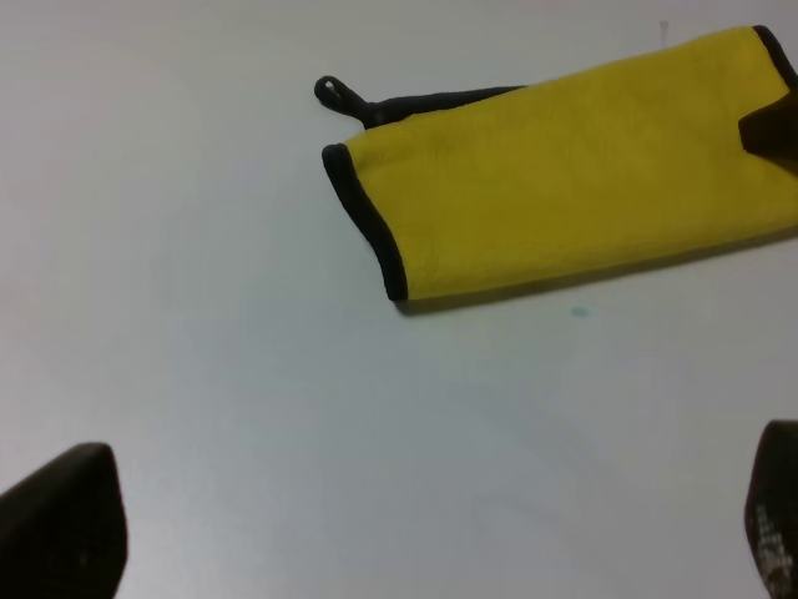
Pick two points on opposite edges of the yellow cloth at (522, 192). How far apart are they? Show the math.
True size ≈ 19.1 cm
Edges: (390, 229), (738, 134)
Size in pixels = √((738 - 390)² + (229 - 134)²) = 361 px
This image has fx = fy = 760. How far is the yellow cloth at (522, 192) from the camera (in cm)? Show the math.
Depth = focal length × true size / size in pixels = 760 × 19.1 / 361 = 40.2 cm
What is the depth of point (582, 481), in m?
0.334
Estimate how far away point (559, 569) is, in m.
0.311
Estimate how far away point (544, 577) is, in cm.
30.9
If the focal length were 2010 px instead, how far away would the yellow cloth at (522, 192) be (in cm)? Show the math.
Depth = focal length × true size / size in pixels = 2010 × 19.1 / 361 = 106.3 cm
